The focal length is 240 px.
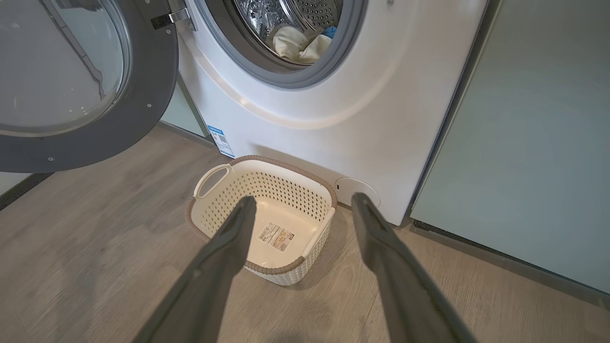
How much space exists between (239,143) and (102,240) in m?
0.456

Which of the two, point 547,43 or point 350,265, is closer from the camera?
point 547,43

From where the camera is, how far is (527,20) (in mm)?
198

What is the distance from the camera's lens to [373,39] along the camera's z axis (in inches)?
11.58

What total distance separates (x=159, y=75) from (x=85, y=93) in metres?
0.124

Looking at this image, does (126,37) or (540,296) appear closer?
(126,37)

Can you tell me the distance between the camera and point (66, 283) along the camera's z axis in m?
0.541

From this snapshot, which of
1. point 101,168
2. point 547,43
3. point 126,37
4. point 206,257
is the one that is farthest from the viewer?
point 101,168

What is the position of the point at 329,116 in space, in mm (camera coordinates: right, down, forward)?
(44, -97, 414)

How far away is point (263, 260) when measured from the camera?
1.709ft

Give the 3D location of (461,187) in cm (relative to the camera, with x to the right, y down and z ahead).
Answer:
(24.7, 2.6, 36.4)

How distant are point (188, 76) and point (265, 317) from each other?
55.3 centimetres

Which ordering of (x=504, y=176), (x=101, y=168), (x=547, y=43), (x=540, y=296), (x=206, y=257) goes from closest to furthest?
1. (x=206, y=257)
2. (x=547, y=43)
3. (x=504, y=176)
4. (x=540, y=296)
5. (x=101, y=168)

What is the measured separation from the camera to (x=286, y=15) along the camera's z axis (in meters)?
0.518

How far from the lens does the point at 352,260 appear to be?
0.510 meters

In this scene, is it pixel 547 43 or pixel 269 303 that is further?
pixel 269 303

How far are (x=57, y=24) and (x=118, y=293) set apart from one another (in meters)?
0.535

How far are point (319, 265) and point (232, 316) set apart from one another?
0.654 ft

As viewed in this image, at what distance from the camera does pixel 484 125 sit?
11.08 inches

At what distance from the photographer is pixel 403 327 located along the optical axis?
0.059 meters

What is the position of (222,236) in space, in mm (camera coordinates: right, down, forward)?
(-29, 23, 84)

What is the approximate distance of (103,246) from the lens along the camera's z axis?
60.1 cm

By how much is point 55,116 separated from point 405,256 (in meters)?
0.546
